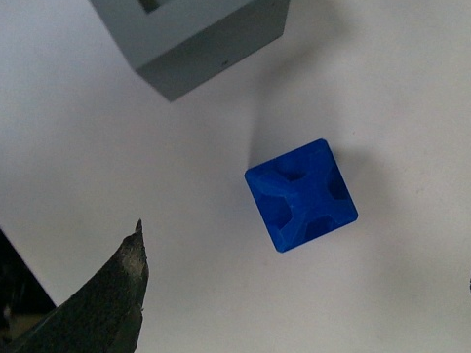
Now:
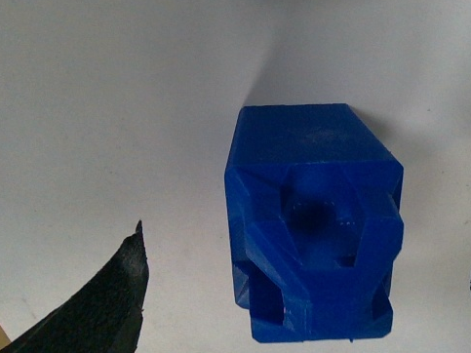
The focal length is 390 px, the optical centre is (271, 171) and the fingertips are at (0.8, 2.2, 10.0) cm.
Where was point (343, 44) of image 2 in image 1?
[289, 117]
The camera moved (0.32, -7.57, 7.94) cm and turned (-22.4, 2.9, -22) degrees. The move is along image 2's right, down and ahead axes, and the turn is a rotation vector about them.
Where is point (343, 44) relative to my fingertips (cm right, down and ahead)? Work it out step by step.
Match in image 1: (289, 117)
Lens distortion: small
Corrected for the turn = (289, 117) rotated by (22.4, -2.9, 22) degrees = (324, -43)
Disparity in y = -43 - 44 = -87 px
Pixels from centre = -43 - 171 = -214 px
Depth = (focal length × move down - pixels from centre × move ahead) / disparity = (390 × (-7.57) - (-214) × 7.94) / (-87) = (-2952.3 - (-1699.16)) / (-87) = -1253.14 / (-87) = 14.4 cm
Right of the camera = (x - centre x) × depth / focal length = (343 - 271) × 14.4 / 390 = 2.7 cm
Down from the camera = (y - centre y) × depth / focal length = (44 - 171) × 14.4 / 390 = -4.7 cm
From the fingertips = (right, down, depth) - fingertips = (2.7, -4.7, 14.4) - (0.8, 2.2, 10.0) = (1.9, -6.9, 4.4) cm
Between the fingers? no
